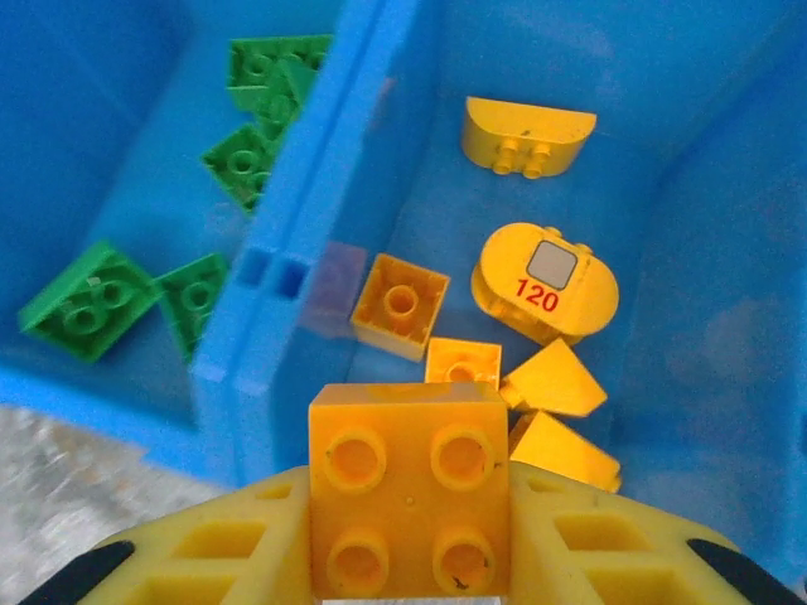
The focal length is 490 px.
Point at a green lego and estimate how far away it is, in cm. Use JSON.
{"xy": [102, 293], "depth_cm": 22.0}
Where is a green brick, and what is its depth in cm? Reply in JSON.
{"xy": [242, 160], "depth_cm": 24.6}
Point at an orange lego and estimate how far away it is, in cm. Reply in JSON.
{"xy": [399, 305], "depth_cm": 21.1}
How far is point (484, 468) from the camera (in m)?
0.07
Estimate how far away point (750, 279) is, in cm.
16.7
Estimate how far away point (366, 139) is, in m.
0.15
